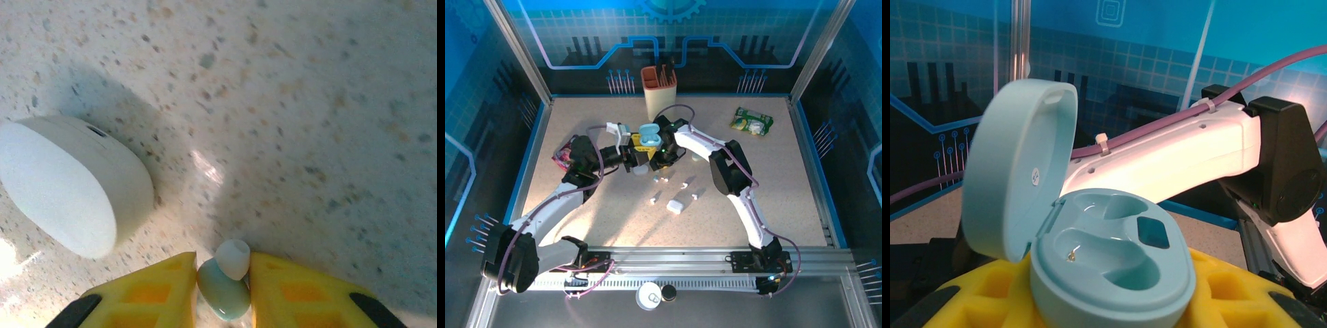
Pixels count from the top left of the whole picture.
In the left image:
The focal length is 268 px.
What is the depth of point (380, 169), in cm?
6.7
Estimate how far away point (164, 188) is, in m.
0.099
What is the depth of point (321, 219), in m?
0.078
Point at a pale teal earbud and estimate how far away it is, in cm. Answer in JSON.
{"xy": [225, 294], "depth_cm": 8.5}
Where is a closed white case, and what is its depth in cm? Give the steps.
Location: (68, 184)
Endpoints: (4, 123), (135, 229)
Apparent span = √((135 − 4)² + (229 − 123)²) = 169 px
Actual span ≈ 5.6 cm
Depth = focal length × actual span / apparent span = 268 × 5.6 / 169 = 8.9 cm
